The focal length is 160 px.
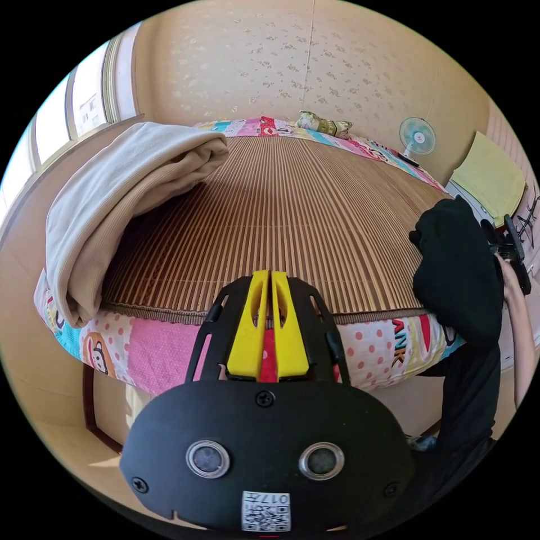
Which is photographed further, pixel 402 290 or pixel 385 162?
pixel 385 162

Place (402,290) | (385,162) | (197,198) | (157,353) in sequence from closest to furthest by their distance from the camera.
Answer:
1. (157,353)
2. (402,290)
3. (197,198)
4. (385,162)

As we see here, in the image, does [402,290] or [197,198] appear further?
[197,198]

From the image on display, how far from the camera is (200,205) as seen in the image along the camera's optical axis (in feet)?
0.941

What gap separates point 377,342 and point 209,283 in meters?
0.230

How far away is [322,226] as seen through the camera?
0.874 ft

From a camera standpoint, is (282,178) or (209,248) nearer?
(209,248)

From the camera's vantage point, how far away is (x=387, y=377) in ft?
0.548

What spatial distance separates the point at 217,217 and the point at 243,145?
50.3 cm

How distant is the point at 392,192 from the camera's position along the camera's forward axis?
43.3 centimetres

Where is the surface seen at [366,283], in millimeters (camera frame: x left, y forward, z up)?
(-138, 210, -11)

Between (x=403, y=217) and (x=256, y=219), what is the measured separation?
406 mm

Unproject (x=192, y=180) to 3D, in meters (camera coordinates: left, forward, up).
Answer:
(0.154, 0.253, 0.184)

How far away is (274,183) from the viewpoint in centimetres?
34.4

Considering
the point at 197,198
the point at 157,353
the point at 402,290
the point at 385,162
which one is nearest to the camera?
the point at 157,353

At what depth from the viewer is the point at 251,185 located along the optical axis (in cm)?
33.1

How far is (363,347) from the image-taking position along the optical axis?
6.46 inches

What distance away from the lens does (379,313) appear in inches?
7.25

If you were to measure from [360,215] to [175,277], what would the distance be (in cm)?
36.9

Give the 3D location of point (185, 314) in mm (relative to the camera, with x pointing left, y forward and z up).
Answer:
(103, 173, -46)

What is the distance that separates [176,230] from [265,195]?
0.188 meters

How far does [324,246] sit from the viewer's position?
0.241 meters

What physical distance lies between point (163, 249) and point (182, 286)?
86mm
